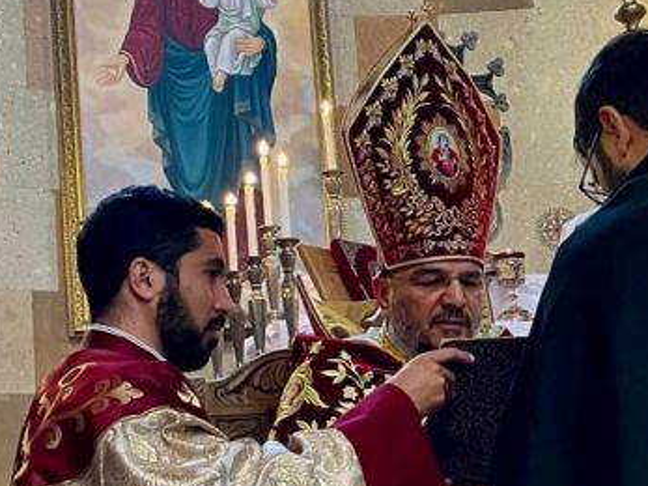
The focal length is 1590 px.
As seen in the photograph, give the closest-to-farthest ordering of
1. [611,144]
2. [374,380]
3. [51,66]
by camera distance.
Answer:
[611,144] → [374,380] → [51,66]

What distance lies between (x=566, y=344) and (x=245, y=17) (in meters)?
6.01

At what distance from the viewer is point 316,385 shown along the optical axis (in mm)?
3807

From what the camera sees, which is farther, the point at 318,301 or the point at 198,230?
the point at 318,301

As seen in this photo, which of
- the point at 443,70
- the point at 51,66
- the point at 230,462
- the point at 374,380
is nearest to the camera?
the point at 230,462

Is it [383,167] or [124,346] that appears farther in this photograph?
[383,167]

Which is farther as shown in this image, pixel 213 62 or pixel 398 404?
pixel 213 62

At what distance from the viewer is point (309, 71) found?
808cm

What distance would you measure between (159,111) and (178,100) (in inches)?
5.1

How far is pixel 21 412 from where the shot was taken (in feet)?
23.1

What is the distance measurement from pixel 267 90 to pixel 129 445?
481cm

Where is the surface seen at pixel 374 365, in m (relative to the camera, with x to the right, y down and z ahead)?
(0.12, 0.30, 3.92)

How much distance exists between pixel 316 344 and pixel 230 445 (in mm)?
638

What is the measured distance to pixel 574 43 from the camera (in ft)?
27.7

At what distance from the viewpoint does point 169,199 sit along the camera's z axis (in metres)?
3.72

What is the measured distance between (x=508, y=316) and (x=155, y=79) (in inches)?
126

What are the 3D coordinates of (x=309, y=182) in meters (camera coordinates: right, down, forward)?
(-0.07, -0.30, 7.90)

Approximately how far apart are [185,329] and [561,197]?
4.83 meters

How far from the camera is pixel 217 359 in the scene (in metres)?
5.32

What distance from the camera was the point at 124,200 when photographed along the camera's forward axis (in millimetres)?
3706

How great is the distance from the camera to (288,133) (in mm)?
7946

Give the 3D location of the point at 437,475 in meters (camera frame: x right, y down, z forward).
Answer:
(0.24, 0.49, 3.32)

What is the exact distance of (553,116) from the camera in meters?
8.35
